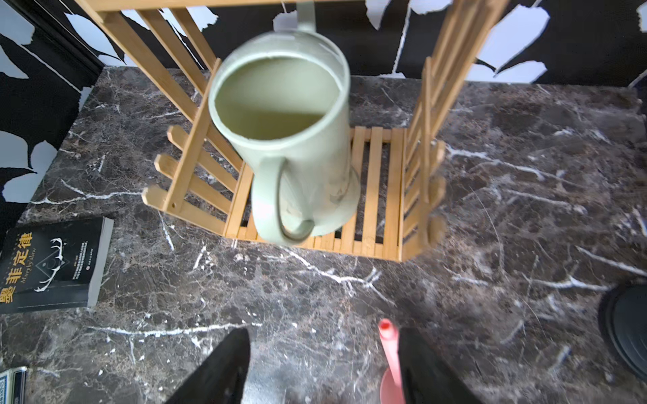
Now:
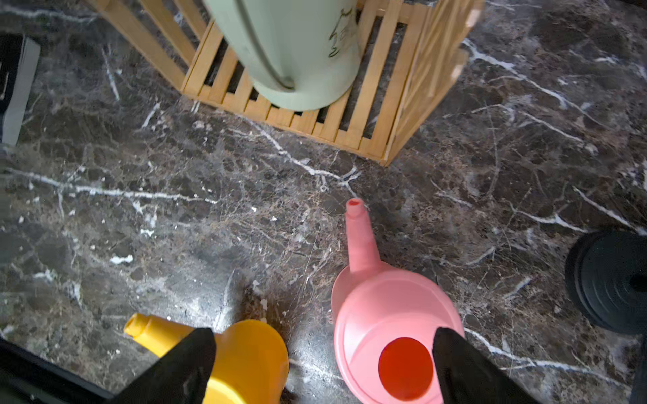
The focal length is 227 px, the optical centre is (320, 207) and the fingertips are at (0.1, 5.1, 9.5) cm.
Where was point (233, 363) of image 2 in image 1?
out of view
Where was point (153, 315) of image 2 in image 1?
out of view
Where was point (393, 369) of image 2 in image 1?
out of view
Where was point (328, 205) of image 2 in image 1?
[358, 309]
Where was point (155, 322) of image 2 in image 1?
out of view
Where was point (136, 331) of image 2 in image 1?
out of view
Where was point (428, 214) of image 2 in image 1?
[450, 299]
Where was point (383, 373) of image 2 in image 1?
out of view
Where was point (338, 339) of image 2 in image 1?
out of view
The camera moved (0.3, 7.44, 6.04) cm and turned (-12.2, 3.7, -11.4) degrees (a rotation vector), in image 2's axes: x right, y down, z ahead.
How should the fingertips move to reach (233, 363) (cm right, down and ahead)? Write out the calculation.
In image 1: out of view, so can't triangulate
Estimated depth ≈ 18.9 cm
Right of the camera ≈ -7.2 cm
Down from the camera ≈ 12.1 cm
From the fingertips = (right, down, depth) - fingertips = (-7.2, 12.1, 18.9) - (0.1, 5.1, 9.5) = (-7.3, 7.0, 9.4) cm
Would closing now pinch that exact spot? no
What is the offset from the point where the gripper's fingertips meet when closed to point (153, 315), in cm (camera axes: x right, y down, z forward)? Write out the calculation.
In image 1: out of view, so can't triangulate
Estimated depth ≈ 19.9 cm
Right of the camera ≈ -14.6 cm
Down from the camera ≈ 8.9 cm
From the fingertips = (right, down, depth) - fingertips = (-14.6, 8.9, 19.9) - (0.1, 5.1, 9.5) = (-14.7, 3.8, 10.4) cm
Would closing now pinch that exact spot? no
